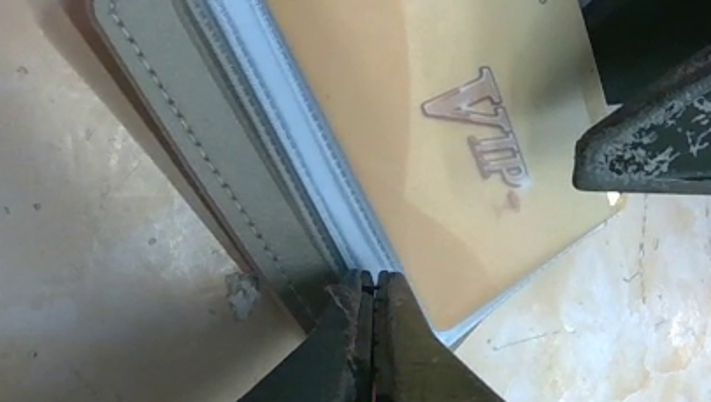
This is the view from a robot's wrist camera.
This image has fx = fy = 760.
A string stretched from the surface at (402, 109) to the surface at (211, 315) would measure 5.1 cm.
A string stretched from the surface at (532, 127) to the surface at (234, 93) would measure 6.1 cm.
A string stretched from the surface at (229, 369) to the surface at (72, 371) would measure 2.8 cm.
